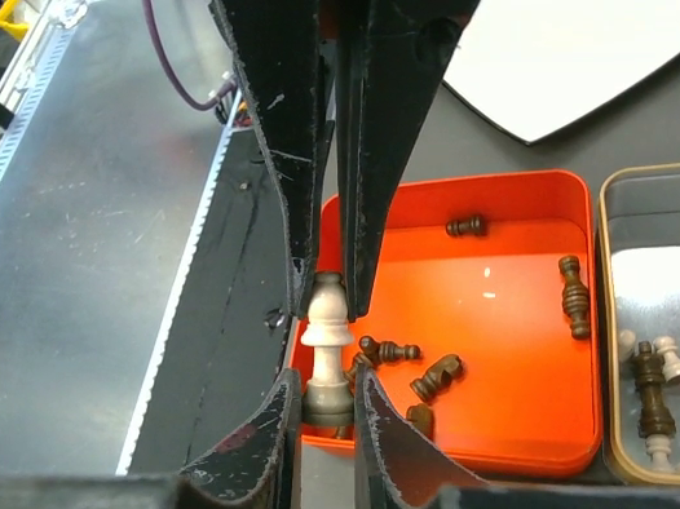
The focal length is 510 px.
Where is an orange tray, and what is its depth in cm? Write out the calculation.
Position in the image: (472, 297)
Opposite edges: (468, 177), (480, 470)
Span in the image = sqrt((480 - 468)**2 + (470 - 177)**2) = 293 px
Physical span ~ 19.0 cm
Distance from the camera = focal length * physical span / span in the image = 510 * 19.0 / 293 = 33.1 cm
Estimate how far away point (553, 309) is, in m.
0.341
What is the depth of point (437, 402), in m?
0.344
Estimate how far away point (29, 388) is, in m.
0.481
